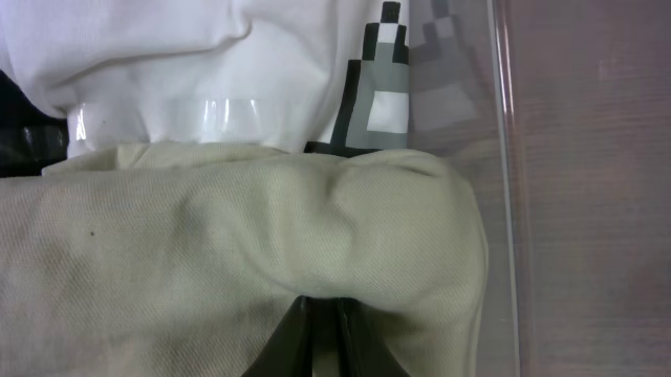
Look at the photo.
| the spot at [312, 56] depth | 11.4 centimetres |
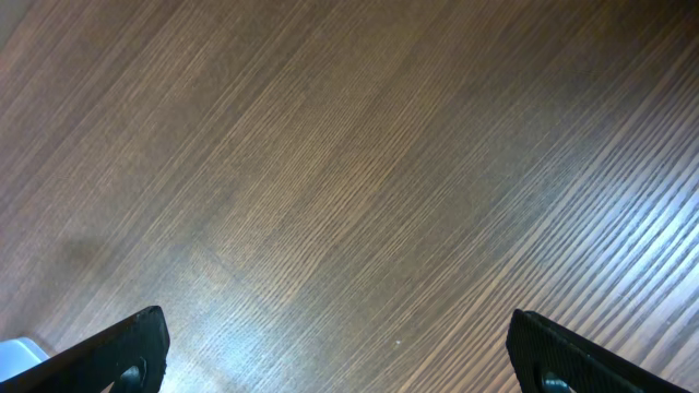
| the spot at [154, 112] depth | 33.0 centimetres |
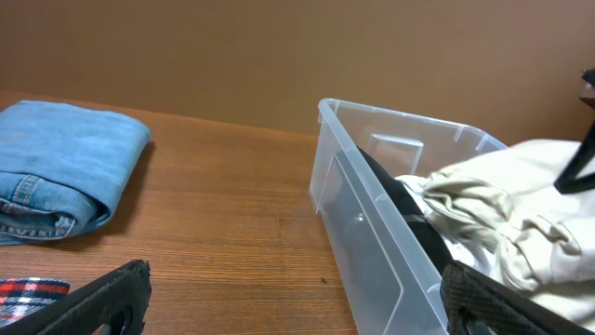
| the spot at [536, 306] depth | 6.5 centimetres |
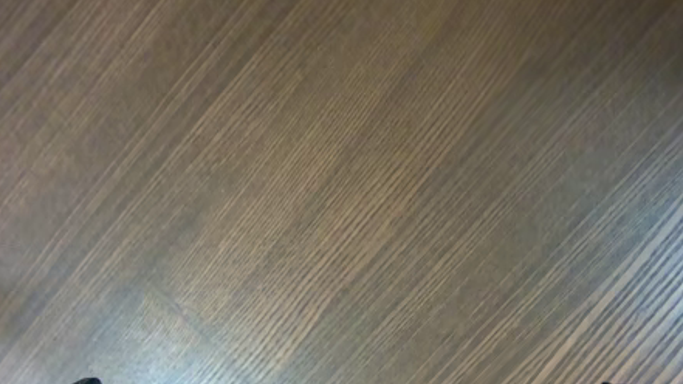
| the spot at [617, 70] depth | 29.0 centimetres |
